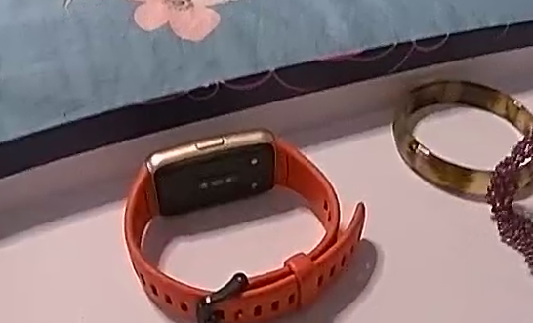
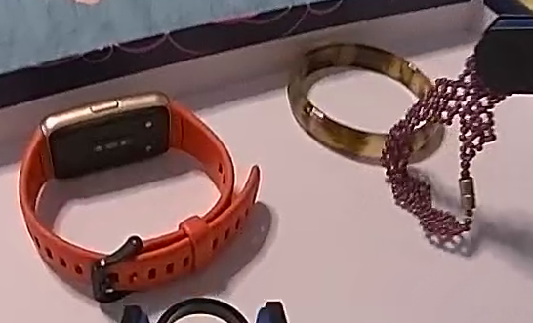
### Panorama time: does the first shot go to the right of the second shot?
No.

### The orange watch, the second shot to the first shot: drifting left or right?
Right.

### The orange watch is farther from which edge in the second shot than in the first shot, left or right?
Right.

